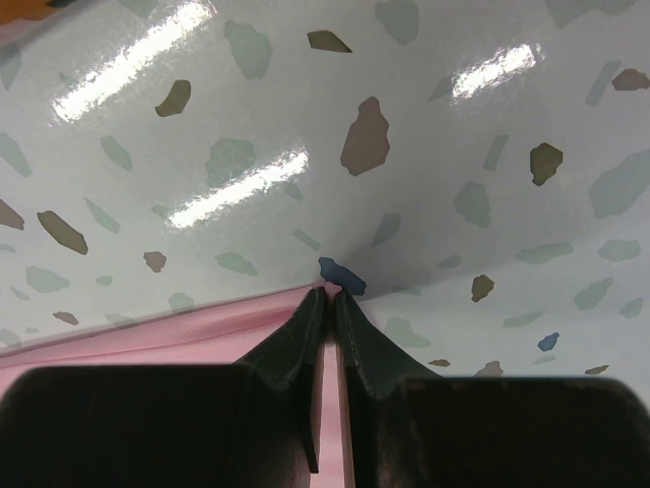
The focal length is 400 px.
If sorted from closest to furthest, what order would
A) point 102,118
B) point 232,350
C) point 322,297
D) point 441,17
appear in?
point 441,17, point 102,118, point 322,297, point 232,350

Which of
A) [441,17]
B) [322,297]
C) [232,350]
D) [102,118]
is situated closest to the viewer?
[441,17]

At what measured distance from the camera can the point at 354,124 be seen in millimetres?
108

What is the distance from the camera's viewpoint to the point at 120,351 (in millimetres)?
183

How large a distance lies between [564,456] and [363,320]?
8.1 cm

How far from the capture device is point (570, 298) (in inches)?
5.46

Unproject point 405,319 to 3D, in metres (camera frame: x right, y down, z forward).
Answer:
(0.028, 0.027, 0.154)

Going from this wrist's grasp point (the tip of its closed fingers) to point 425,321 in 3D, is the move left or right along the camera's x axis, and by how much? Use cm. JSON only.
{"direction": "right", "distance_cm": 3.7}

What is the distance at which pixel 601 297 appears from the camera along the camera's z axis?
13.7 cm

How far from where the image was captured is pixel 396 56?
3.78 inches

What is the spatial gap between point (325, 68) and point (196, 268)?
0.087m

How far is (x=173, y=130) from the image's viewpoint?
0.115 metres

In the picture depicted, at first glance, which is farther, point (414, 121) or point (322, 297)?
point (322, 297)

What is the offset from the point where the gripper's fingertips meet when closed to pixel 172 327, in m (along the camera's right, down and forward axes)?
(-0.067, 0.015, 0.021)

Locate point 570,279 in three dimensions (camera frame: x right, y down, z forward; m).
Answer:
(0.080, 0.010, 0.133)

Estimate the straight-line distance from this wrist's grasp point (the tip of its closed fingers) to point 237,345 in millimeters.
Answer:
50

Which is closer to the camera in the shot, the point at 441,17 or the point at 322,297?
the point at 441,17

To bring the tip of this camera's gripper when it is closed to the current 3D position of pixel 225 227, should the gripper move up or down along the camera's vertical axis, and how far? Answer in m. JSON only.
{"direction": "up", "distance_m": 0.026}

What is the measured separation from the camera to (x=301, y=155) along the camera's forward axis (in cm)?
11.5

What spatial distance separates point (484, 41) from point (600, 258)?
0.262 feet

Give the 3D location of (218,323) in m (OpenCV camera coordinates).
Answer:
(-0.047, 0.030, 0.165)

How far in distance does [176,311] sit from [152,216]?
0.048 meters

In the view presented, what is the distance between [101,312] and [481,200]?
161 millimetres

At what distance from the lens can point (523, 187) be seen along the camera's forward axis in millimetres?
114

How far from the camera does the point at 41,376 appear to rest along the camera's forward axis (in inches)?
1.32

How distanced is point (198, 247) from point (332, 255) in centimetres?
4.8

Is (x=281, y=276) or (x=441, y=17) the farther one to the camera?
(x=281, y=276)
